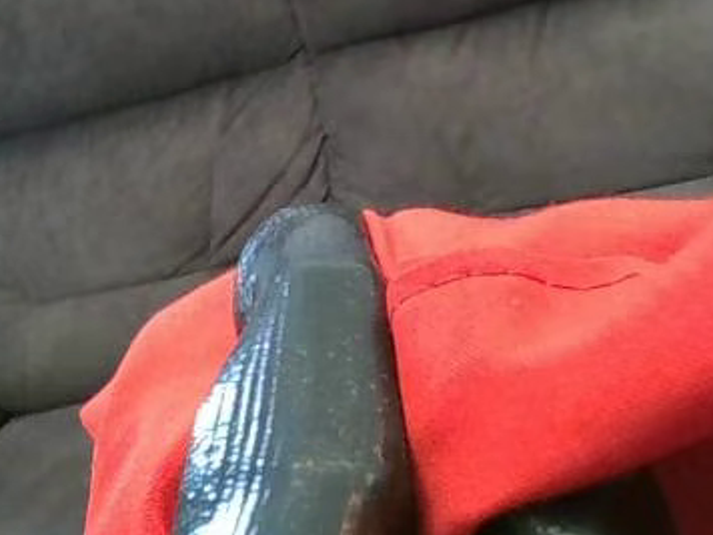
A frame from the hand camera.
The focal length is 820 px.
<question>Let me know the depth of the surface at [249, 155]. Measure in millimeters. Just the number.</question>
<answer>858</answer>
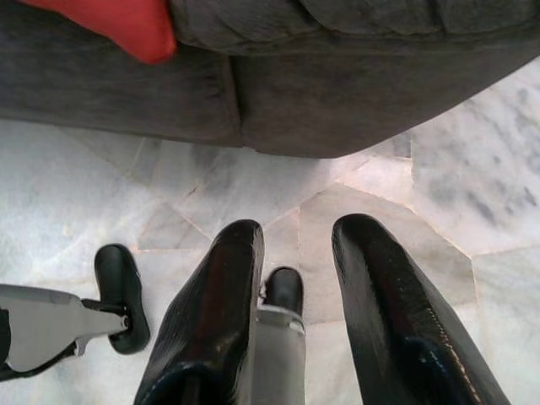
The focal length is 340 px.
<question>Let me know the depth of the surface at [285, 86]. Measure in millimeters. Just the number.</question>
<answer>271</answer>
